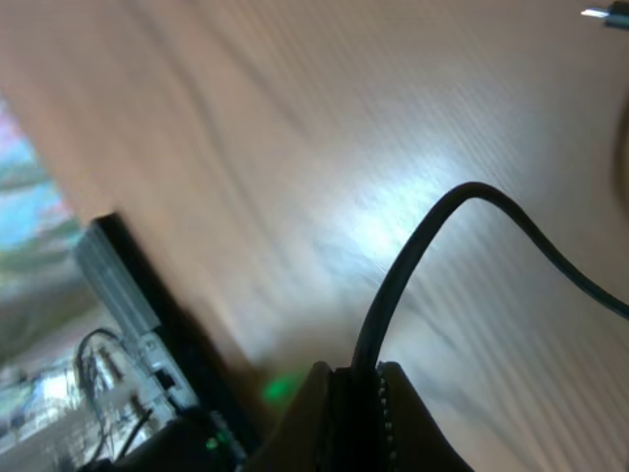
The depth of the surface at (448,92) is 192 millimeters.
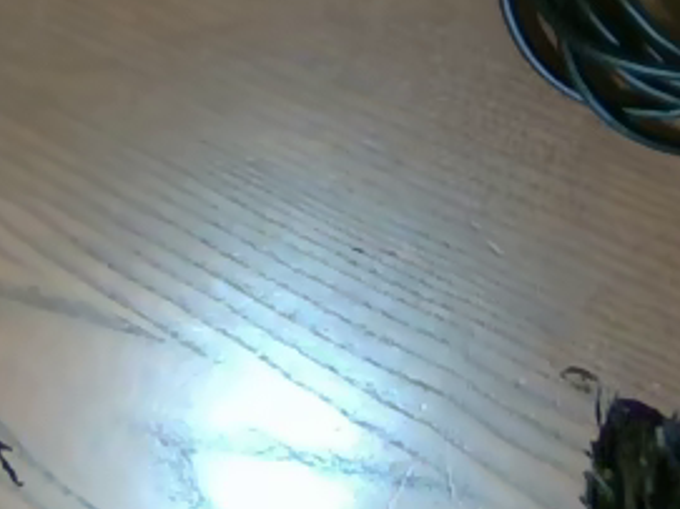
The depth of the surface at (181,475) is 292 millimeters.
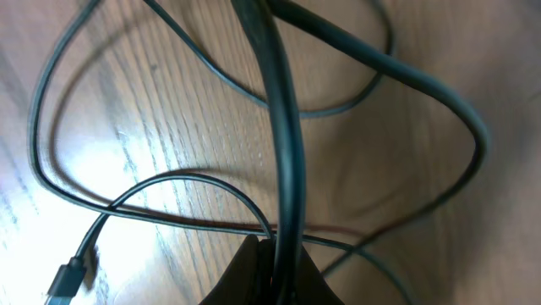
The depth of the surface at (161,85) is 178 millimeters.
